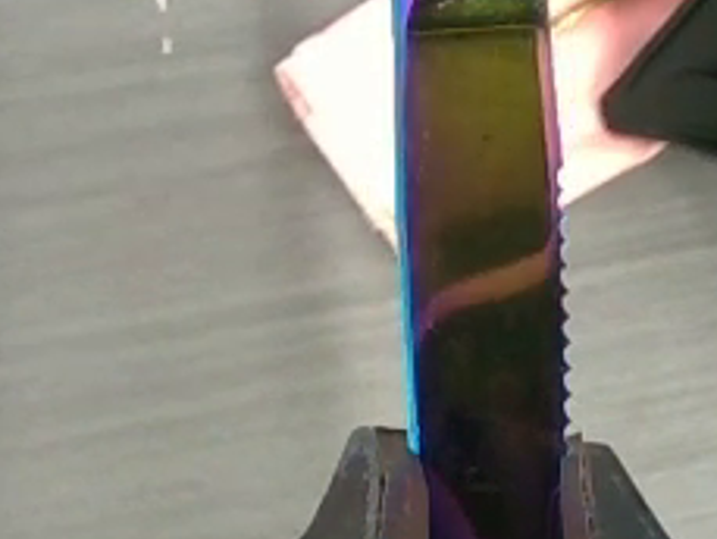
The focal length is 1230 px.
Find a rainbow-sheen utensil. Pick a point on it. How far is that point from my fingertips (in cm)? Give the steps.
Where the fingertips would meet: at (495, 461), depth ≈ 14.9 cm
Rainbow-sheen utensil: at (474, 86), depth ≈ 14.0 cm
Forward = object depth - fingertip depth = 14.0 - 14.9 = -0.9 cm
Right of the fingertips ≈ -0.2 cm
Down from the fingertips ≈ -4.4 cm
Total distance = sqrt(forward^2 + right^2 + down^2) = sqrt((-0.9)^2 + (-0.2)^2 + (-4.4)^2) = 4.5 cm
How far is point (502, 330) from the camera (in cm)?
13.5
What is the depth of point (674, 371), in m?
0.382
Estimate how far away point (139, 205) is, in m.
0.372
